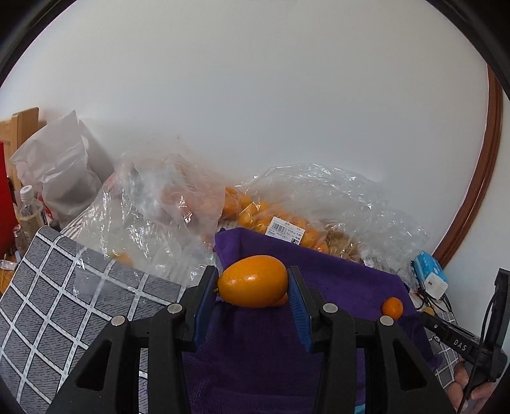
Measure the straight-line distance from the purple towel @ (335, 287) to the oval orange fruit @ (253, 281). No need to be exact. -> Straight line: 0.22m.
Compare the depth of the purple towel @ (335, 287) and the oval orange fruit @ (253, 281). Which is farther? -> I think the purple towel.
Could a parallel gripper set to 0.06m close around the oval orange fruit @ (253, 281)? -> Yes.
